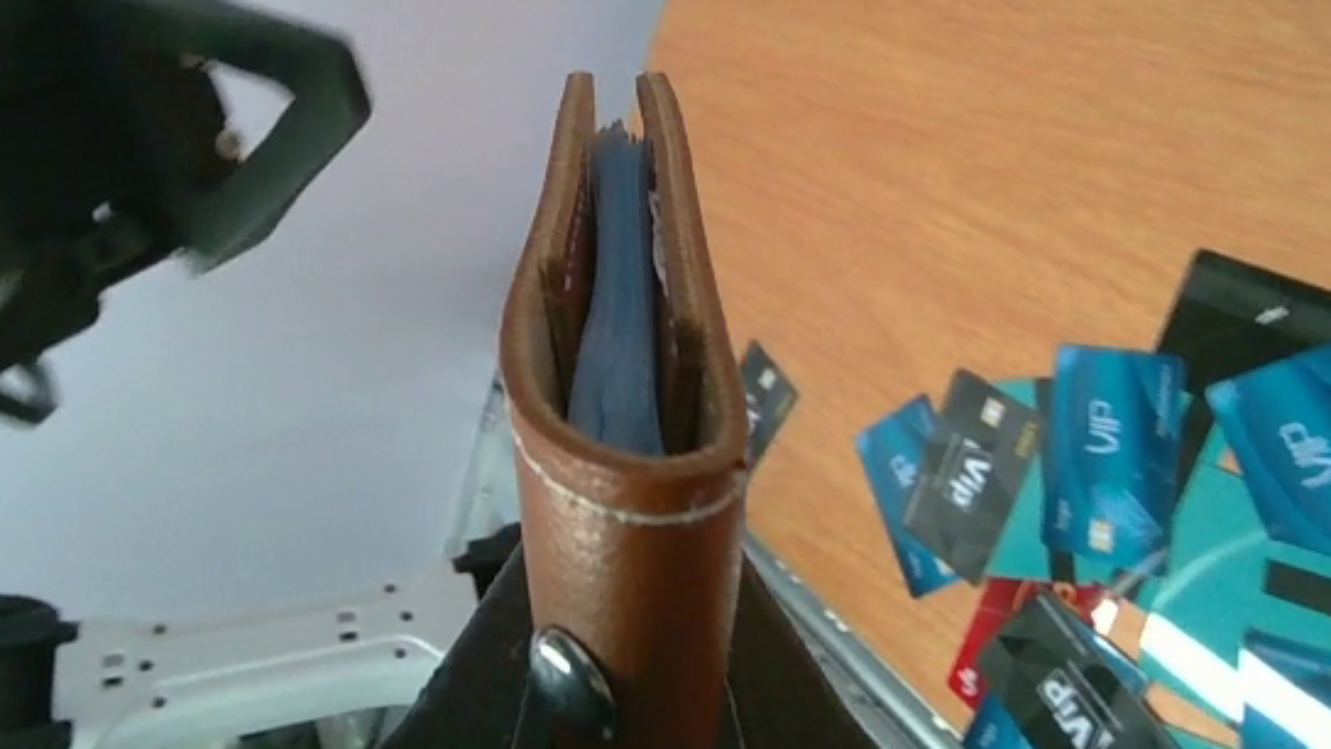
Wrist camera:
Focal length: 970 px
Prompt: Rotating the picture 90 degrees counterclockwise, which would sit farther right, the red VIP card at x=1006, y=596 or the black card at x=984, y=444?
A. the black card
B. the red VIP card
Response: B

Prompt: If the black card at x=984, y=444 slid into the blue card at x=1310, y=424, which way would the blue card at x=1310, y=424 get knocked from the camera's view, left or right?
A. right
B. left
Response: A

Prompt: If I tell someone standing where the camera is to look right of the black card at x=984, y=444 to find the blue card at x=1310, y=424, is that correct advice?
A. no
B. yes
Response: B

